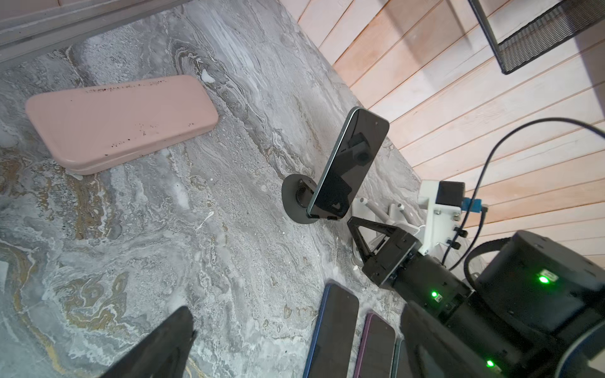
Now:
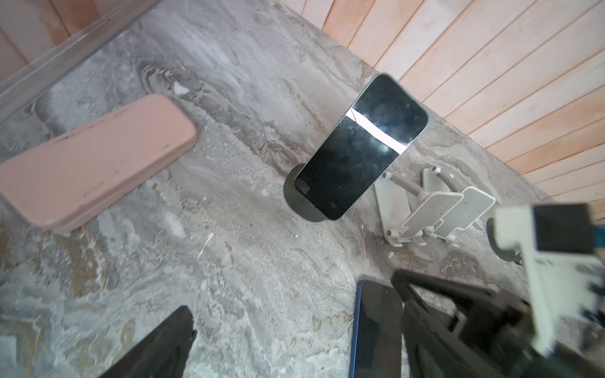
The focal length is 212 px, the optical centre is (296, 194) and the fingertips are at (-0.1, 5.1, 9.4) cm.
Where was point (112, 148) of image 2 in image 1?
[143, 112]
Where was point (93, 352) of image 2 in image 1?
[83, 294]
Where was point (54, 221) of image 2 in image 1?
[77, 162]
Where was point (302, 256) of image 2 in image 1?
[285, 251]
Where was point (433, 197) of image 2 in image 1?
[398, 225]
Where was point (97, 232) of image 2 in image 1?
[108, 183]
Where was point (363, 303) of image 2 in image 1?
[328, 303]
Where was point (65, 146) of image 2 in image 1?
[100, 97]
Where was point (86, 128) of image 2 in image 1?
[124, 86]
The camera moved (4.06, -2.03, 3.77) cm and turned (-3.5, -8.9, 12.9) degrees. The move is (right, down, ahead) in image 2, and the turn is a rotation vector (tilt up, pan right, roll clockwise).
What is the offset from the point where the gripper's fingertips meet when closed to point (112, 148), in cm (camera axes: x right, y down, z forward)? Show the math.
Match in image 1: (143, 112)
Lens distortion: small
Corrected for the turn = (143, 112) rotated by (3.5, 8.9, -12.9) degrees = (172, 136)
Parallax in x = 172 - 112 = 60 px
Pixels from centre = 172 - 296 = -124 px
Depth = (focal length * move right - pixels from centre * move ahead) / parallax = (212 * 4.06 - (-124) * 3.77) / 60 = (860.72 - (-467.48)) / 60 = 1328.2 / 60 = 22.1 cm
Right of the camera ≈ -19.2 cm
Down from the camera ≈ -4.6 cm
From the fingertips = (right, down, depth) - fingertips = (-19.2, -4.6, 22.1) - (-0.1, 5.1, 9.4) = (-19.1, -9.7, 12.7) cm
Would the fingertips close on that exact spot? no
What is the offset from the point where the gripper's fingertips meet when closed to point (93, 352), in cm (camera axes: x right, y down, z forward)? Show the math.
Match in image 1: (83, 294)
Lens distortion: small
Corrected for the turn = (83, 294) rotated by (3.5, 8.9, -12.9) degrees = (166, 303)
Parallax in x = 166 - 93 = 73 px
Pixels from centre = 166 - 296 = -130 px
Depth = (focal length * move right - pixels from centre * move ahead) / parallax = (212 * 4.06 - (-130) * 3.77) / 73 = (860.72 - (-490.1)) / 73 = 1350.82 / 73 = 18.5 cm
Right of the camera ≈ -17.8 cm
Down from the camera ≈ 12.9 cm
From the fingertips = (right, down, depth) - fingertips = (-17.8, 12.9, 18.5) - (-0.1, 5.1, 9.4) = (-17.7, 7.8, 9.1) cm
Would the fingertips close on that exact spot? no
